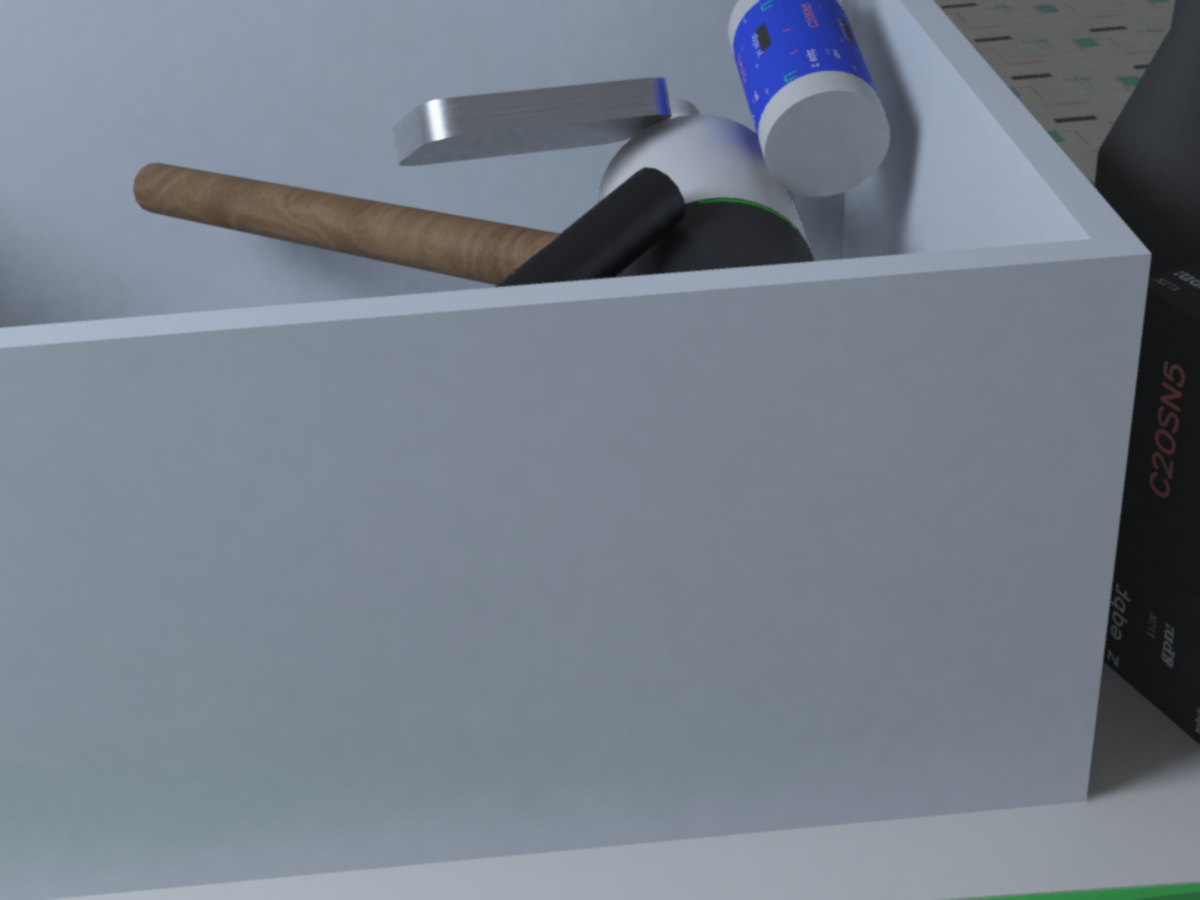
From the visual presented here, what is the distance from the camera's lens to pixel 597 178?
0.910 metres

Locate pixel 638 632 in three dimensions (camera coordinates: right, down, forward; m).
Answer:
(0.013, 0.061, 0.582)

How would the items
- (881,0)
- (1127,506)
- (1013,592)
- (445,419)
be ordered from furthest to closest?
(881,0) → (1127,506) → (1013,592) → (445,419)

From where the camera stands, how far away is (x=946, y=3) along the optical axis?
4.460 meters

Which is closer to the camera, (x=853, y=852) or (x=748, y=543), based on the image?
(x=748, y=543)

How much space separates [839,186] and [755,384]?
0.243 meters

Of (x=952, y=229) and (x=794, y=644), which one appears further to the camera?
(x=952, y=229)

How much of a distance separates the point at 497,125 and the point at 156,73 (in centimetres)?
23.0

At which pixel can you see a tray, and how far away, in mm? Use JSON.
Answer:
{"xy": [529, 121], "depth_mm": 733}

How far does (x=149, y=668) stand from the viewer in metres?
0.574

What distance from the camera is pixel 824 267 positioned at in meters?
0.529

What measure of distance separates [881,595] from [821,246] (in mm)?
393

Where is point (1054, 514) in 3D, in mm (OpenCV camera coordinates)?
(150, 21, 571)

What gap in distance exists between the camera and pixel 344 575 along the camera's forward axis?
562 millimetres

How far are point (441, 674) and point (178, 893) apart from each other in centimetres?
13.4

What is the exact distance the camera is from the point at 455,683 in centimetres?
58.7

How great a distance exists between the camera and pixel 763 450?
550 millimetres

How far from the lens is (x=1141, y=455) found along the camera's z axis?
2.125 feet
